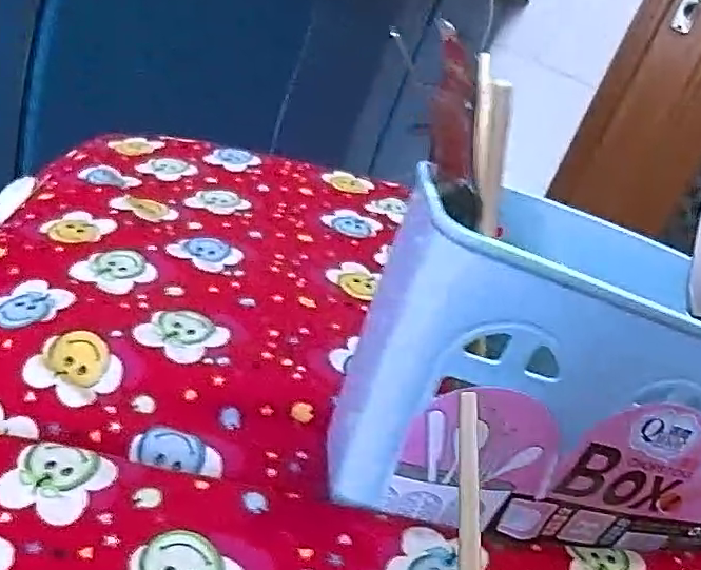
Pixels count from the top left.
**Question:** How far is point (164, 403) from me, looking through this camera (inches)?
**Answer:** 9.9 in

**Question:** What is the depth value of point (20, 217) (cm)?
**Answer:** 33.2 cm

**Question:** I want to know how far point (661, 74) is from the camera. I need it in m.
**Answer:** 1.369 m

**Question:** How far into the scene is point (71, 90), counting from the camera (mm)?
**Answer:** 648 mm

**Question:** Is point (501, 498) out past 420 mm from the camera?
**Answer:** nope

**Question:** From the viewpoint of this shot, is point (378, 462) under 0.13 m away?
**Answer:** nope

